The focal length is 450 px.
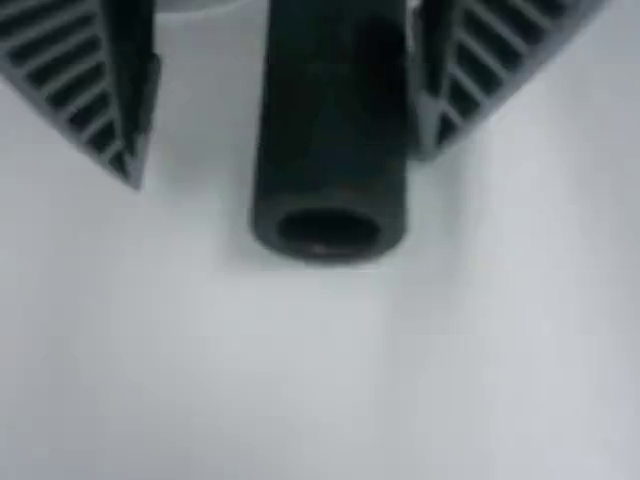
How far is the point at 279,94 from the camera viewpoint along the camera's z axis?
9.0 centimetres

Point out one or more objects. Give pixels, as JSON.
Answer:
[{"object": "black sleeve", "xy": [331, 150]}]
